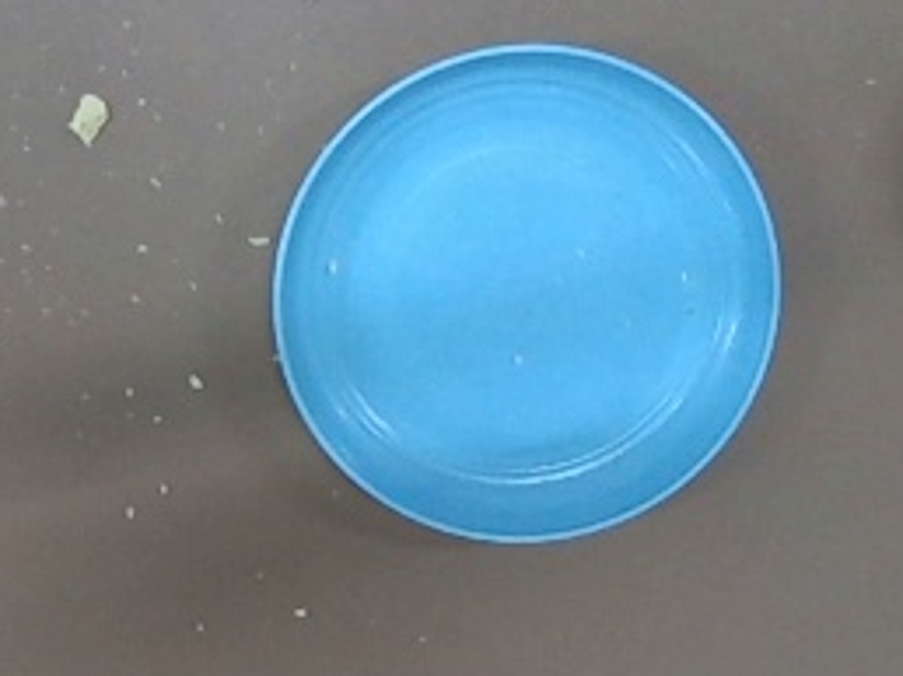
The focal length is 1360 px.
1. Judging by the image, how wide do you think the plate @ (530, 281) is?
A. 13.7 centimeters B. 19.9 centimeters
B. 19.9 centimeters
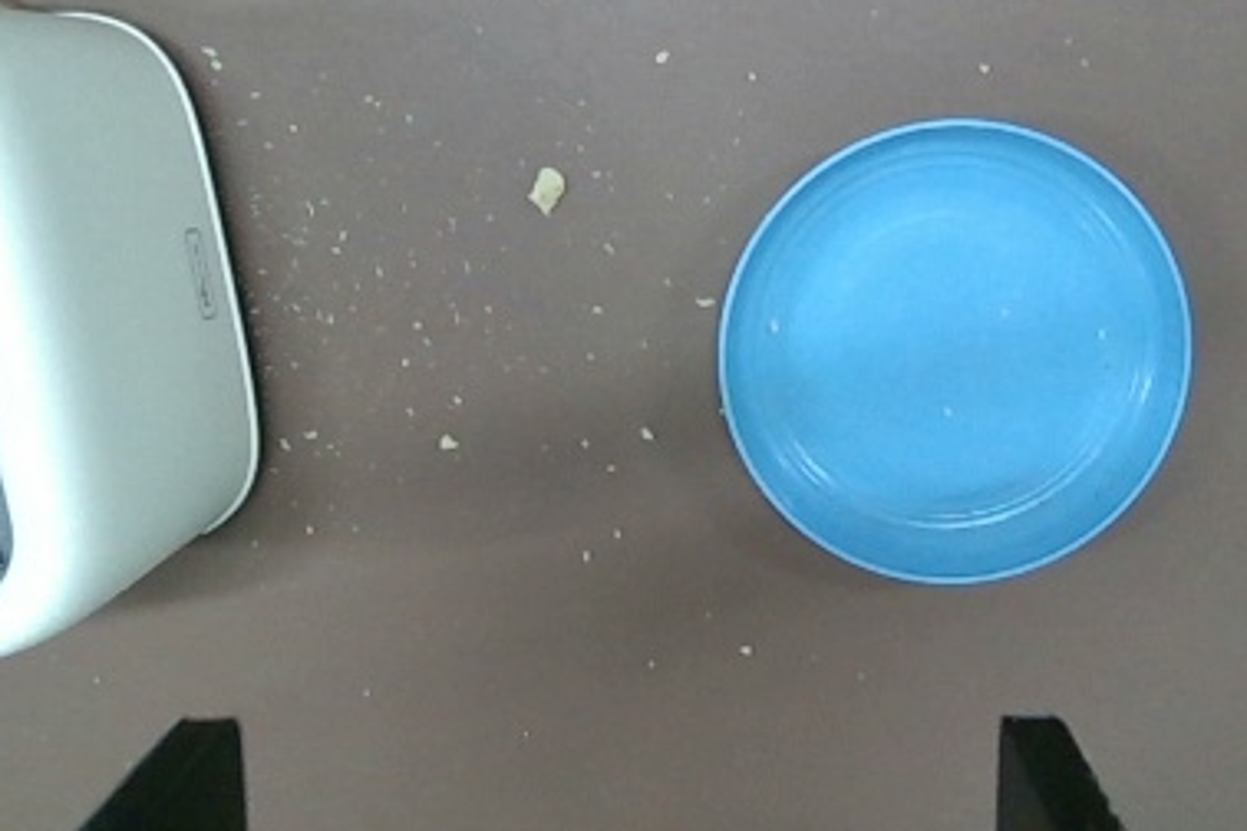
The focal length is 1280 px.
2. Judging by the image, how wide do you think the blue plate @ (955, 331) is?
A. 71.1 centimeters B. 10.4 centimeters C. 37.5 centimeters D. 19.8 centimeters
D. 19.8 centimeters
